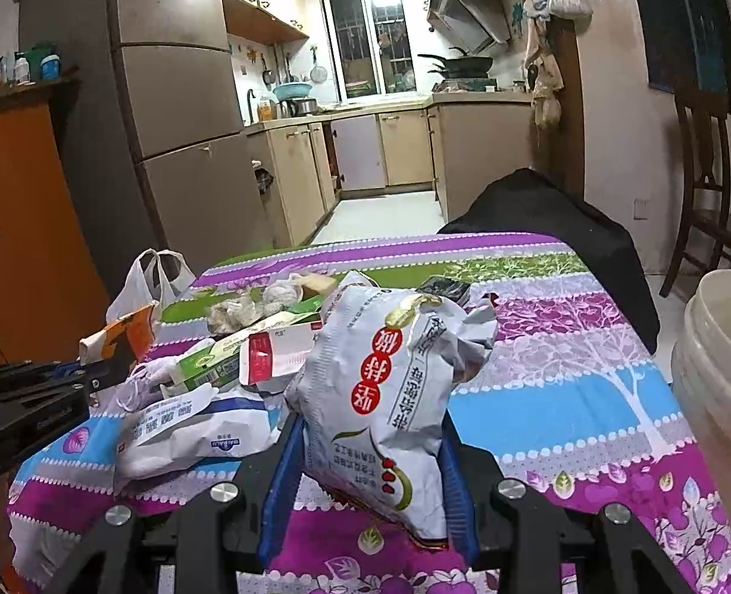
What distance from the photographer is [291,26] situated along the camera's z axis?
7.767ft

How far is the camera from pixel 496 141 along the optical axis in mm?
1482

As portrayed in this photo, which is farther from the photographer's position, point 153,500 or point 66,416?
point 153,500

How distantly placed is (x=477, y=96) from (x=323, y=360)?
5.414ft

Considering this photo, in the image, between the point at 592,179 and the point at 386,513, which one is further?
the point at 592,179

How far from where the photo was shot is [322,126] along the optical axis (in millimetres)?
2731

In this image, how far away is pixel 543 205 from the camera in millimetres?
1229

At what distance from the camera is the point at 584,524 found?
5.9cm

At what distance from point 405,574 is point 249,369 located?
203mm

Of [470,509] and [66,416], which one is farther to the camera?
[66,416]

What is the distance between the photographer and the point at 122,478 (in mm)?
198

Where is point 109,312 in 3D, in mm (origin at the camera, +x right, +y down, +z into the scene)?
(-647, 23, 754)

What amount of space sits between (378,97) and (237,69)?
1.448 meters

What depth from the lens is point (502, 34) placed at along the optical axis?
5.434ft

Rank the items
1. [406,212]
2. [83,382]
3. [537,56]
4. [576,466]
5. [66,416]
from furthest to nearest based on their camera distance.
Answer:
[406,212]
[537,56]
[576,466]
[83,382]
[66,416]

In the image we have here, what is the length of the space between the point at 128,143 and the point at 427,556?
103.7cm

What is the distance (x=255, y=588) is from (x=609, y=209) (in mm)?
1674

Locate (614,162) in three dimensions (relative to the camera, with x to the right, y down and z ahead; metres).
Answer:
(1.014, -0.586, 1.173)

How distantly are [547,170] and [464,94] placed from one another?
507mm

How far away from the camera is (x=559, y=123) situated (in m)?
1.245

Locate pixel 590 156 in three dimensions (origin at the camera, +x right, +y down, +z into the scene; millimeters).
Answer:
(896, -589, 1185)

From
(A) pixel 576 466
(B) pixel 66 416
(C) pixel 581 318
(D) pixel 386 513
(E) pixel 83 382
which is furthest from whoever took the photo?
(C) pixel 581 318

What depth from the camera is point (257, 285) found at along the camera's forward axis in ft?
1.595
